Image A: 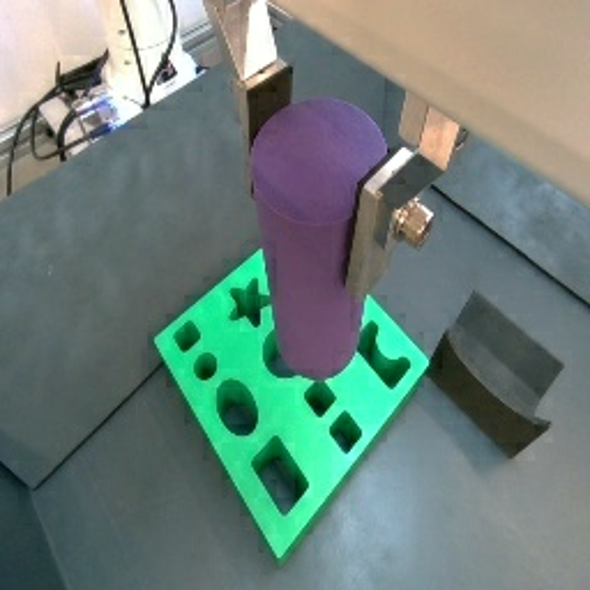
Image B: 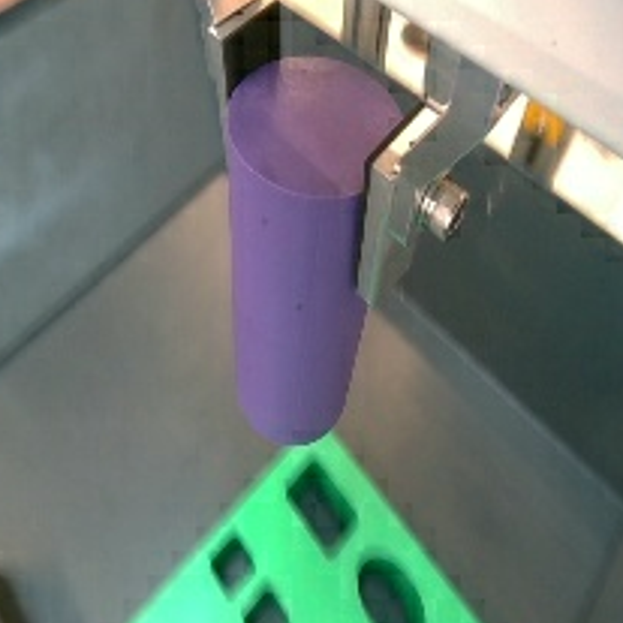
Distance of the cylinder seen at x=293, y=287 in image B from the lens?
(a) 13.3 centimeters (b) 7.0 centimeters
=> (a) 13.3 centimeters
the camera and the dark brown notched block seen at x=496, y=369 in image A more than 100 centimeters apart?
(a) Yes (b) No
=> (b) No
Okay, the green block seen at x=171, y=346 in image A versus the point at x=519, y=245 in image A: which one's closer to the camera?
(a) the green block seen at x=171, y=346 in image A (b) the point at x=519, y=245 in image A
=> (a) the green block seen at x=171, y=346 in image A
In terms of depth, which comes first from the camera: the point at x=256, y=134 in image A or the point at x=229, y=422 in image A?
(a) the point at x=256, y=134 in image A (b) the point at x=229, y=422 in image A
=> (a) the point at x=256, y=134 in image A
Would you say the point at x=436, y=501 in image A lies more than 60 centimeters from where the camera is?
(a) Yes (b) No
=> (b) No
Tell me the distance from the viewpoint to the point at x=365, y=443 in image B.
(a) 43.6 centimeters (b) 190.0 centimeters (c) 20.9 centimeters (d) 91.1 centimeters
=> (a) 43.6 centimeters
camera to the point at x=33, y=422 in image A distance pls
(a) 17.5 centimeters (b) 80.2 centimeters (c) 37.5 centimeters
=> (c) 37.5 centimeters
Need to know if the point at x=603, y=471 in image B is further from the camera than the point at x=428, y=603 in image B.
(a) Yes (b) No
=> (a) Yes
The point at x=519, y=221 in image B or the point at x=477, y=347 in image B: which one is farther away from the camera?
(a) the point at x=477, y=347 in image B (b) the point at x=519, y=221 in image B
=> (a) the point at x=477, y=347 in image B
